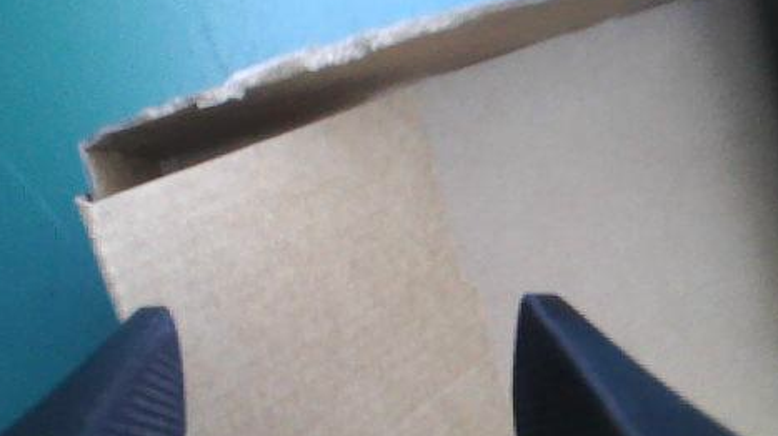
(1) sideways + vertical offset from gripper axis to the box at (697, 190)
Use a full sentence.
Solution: The sideways and vertical offset from the gripper's axis to the box at (697, 190) is 132 mm right and 52 mm down.
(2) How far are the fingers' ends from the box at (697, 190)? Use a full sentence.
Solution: The gap from the gripper tips to the box at (697, 190) is around 228 mm.
